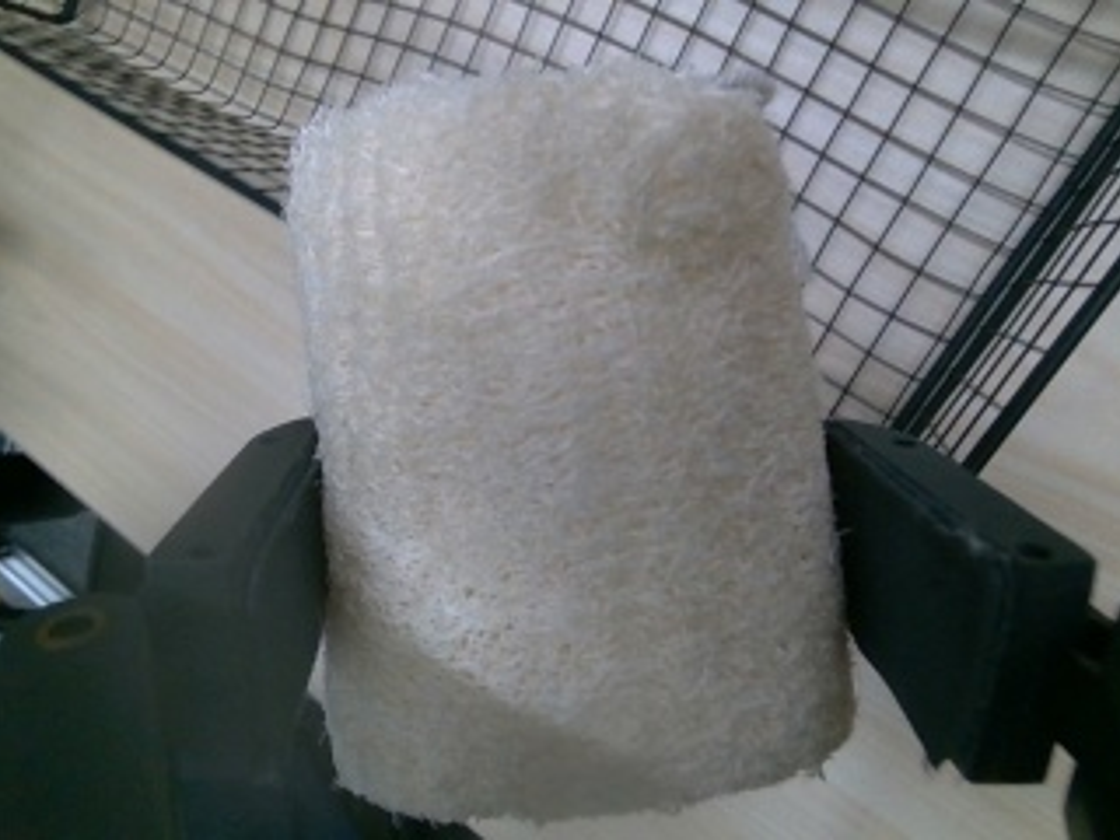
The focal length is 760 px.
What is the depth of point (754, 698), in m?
0.08
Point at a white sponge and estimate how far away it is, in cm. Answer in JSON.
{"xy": [586, 635], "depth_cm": 7.7}
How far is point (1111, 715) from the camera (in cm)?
6.2
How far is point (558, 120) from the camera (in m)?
0.07
